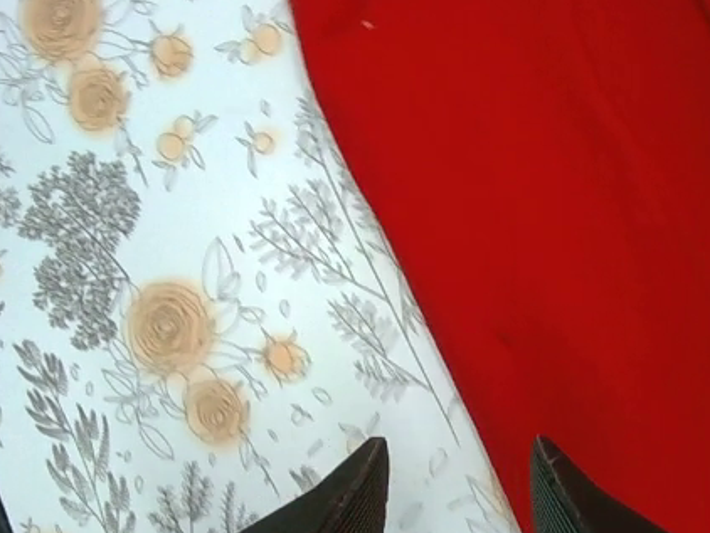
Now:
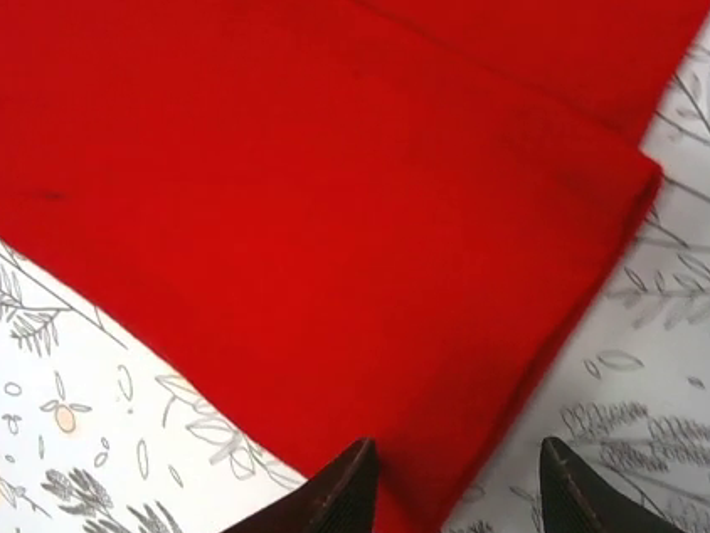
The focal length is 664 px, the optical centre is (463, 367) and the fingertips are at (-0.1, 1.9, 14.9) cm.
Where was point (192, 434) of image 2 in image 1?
[468, 527]
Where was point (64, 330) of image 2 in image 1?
[411, 396]
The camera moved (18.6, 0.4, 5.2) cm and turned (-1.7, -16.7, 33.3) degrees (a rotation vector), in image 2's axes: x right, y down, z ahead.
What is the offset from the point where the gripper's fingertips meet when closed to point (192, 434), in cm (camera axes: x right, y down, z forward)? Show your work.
Match in image 1: (468, 527)
Lens distortion: small
Corrected for the turn = (468, 527) rotated by (1.7, 16.7, -33.3) degrees = (745, 429)
Shift in x = 745 - 192 = 553 px
Pixels from centre = 745 - 463 = 282 px
Depth = (focal length * move right - pixels from centre * move ahead) / shift = (664 * 18.6 - 282 * 5.2) / 553 = (12350.4 - 1466.4) / 553 = 10884 / 553 = 19.7 cm
Right of the camera = (x - centre x) * depth / focal length = (192 - 463) * 19.7 / 664 = -8.0 cm
Down from the camera = (y - centre y) * depth / focal length = (434 - 367) * 19.7 / 664 = 2.0 cm
From the fingertips = (right, down, depth) - fingertips = (-8.0, 2.0, 19.7) - (-0.1, 1.9, 14.9) = (-7.9, 0.1, 4.8) cm
Would the fingertips close on that exact spot? no
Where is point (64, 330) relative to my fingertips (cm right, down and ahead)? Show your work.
Match in image 1: (411, 396)
Lens distortion: small
Corrected for the turn = (411, 396) rotated by (1.7, 16.7, -33.3) degrees = (615, 346)
Shift in x = 615 - 64 = 551 px
Pixels from centre = 615 - 463 = 152 px
Depth = (focal length * move right - pixels from centre * move ahead) / shift = (664 * 18.6 - 152 * 5.2) / 551 = (12350.4 - 790.4) / 551 = 11560 / 551 = 21.0 cm
Right of the camera = (x - centre x) * depth / focal length = (64 - 463) * 21.0 / 664 = -12.6 cm
Down from the camera = (y - centre y) * depth / focal length = (330 - 367) * 21.0 / 664 = -1.2 cm
From the fingertips = (right, down, depth) - fingertips = (-12.6, -1.2, 21.0) - (-0.1, 1.9, 14.9) = (-12.5, -3.1, 6.1) cm
Would the fingertips close on that exact spot? no
